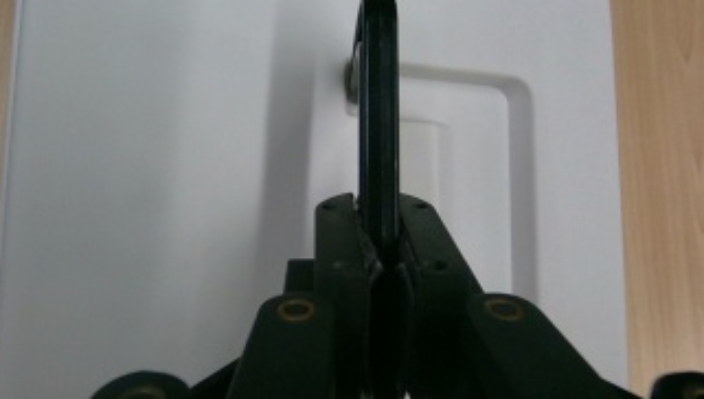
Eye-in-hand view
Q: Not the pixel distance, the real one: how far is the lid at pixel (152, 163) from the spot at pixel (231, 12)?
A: ~59 mm
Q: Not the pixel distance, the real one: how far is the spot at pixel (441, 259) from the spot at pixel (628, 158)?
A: ~346 mm
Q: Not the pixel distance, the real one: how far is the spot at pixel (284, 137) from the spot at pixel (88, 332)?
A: ~84 mm
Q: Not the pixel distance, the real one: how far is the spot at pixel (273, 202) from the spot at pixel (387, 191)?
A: ~71 mm
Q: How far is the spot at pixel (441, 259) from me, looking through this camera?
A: ~84 mm
